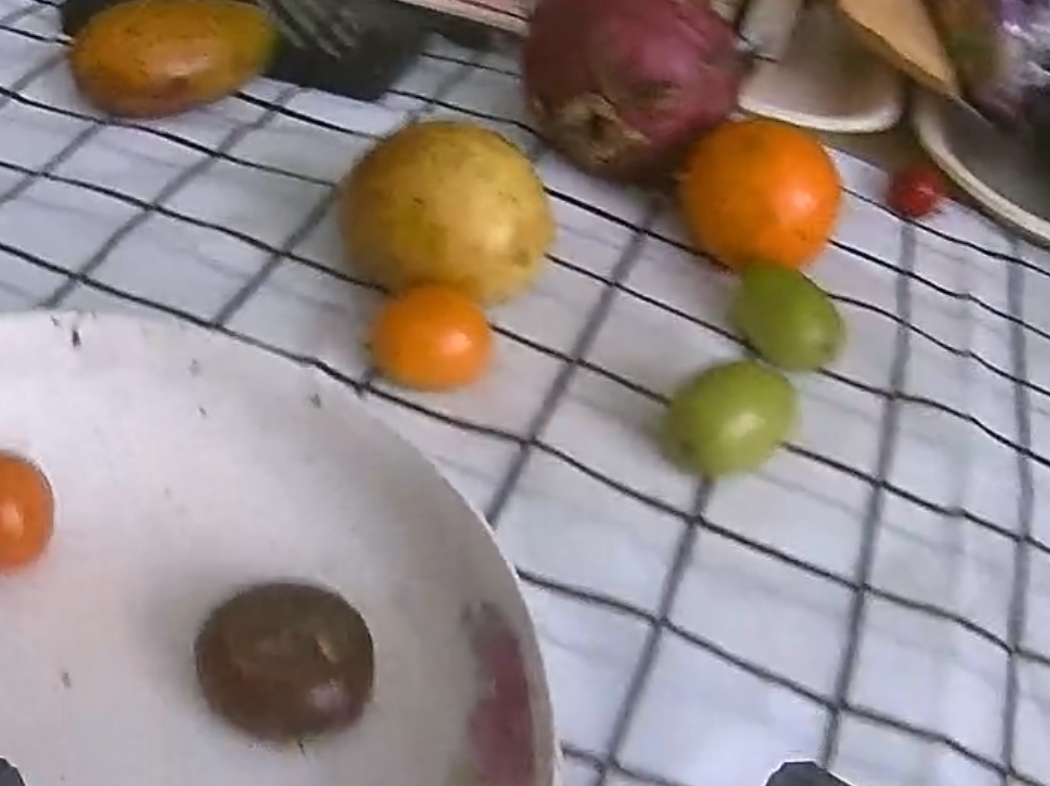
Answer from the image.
Suppose the dark red round fruit at x=629, y=69 stays put and the mango at x=170, y=52 gets nudged toward it. Seen from the camera, does the mango at x=170, y=52 slide right or left?
Right.
Rebuilding this photo as paper cutout layers, should the dark brown fruit at x=285, y=658 be placed behind the mango at x=170, y=52?
No.
Considering only the mango at x=170, y=52 and the dark brown fruit at x=285, y=658, is the mango at x=170, y=52 in the background or the foreground?
The background.
If the arm picks up the dark red round fruit at x=629, y=69 and sets it down on the mango at x=170, y=52, is its sideways motion in the image leftward?
Yes.
